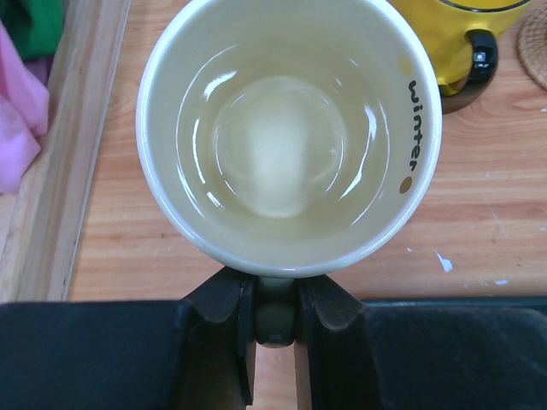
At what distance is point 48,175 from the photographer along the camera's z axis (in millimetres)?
228

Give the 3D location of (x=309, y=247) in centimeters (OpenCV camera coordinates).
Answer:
(0.9, 1.2, 10.1)

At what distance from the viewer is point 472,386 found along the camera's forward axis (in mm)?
29

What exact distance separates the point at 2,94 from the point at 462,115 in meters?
0.326

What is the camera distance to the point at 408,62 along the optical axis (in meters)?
0.090

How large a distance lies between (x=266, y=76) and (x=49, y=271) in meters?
0.219

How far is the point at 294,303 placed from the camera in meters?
0.100

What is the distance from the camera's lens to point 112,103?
0.293 m

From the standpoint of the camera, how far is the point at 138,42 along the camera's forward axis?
307 mm

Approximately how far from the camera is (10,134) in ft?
0.671

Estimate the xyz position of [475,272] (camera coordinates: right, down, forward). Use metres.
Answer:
(0.147, 0.049, 0.248)

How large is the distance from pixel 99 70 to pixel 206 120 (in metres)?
0.218

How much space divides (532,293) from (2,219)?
393mm

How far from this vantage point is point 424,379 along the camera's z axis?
29mm

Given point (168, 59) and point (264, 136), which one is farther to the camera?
point (264, 136)

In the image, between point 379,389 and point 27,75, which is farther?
point 27,75

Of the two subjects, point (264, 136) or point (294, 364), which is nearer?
point (264, 136)
